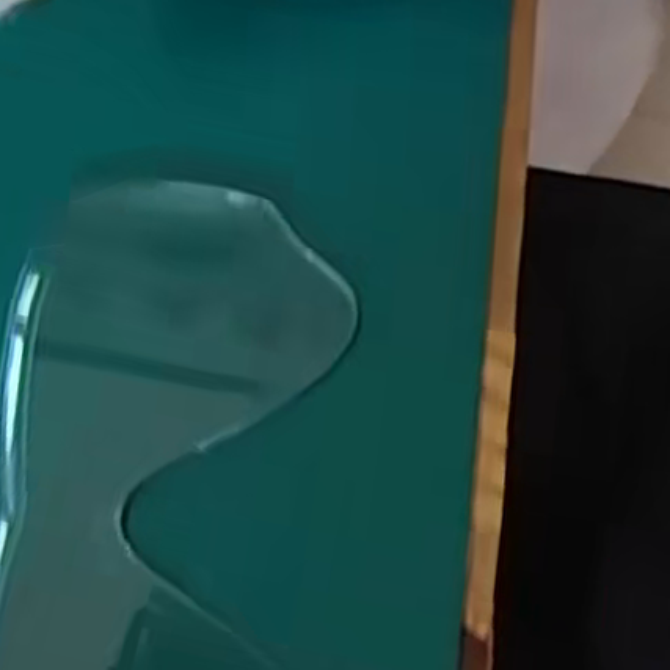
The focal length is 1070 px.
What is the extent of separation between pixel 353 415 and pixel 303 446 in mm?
12

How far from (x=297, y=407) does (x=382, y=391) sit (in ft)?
0.058

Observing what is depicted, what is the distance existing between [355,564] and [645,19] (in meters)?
0.590

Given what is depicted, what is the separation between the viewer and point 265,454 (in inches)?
8.22

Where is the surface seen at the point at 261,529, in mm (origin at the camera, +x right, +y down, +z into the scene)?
(-14, 37, 203)

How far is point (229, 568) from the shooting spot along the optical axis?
199 millimetres

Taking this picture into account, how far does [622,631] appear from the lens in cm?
33.7

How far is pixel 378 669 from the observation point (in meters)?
0.198

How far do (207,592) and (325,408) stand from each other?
4.2cm

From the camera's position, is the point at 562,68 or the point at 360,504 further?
the point at 562,68

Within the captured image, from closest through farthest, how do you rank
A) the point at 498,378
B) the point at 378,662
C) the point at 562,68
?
1. the point at 378,662
2. the point at 498,378
3. the point at 562,68

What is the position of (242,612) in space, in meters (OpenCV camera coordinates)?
(-0.017, 0.050, 0.197)

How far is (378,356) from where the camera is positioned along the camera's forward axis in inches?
8.63

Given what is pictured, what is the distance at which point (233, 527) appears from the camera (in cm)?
20.2

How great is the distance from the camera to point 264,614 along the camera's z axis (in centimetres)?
19.7

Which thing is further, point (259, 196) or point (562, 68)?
point (562, 68)

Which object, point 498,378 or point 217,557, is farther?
point 498,378

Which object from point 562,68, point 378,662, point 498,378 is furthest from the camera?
point 562,68

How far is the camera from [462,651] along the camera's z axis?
0.203 meters

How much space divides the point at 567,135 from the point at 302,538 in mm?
611

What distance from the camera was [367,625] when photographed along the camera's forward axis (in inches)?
7.90

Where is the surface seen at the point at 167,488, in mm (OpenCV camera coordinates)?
(-32, 29, 203)
